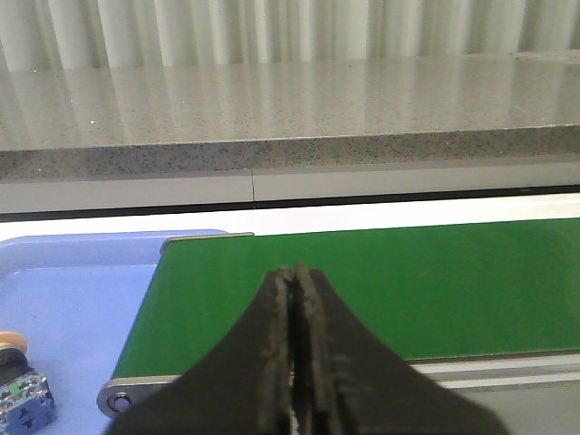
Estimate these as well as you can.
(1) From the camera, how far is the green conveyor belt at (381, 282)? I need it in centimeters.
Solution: That's 31.7 centimeters.
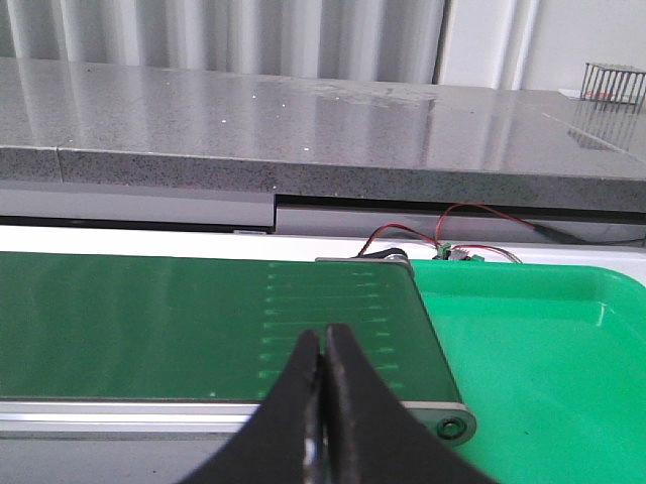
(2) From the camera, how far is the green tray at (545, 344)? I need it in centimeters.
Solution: That's 42.3 centimeters.
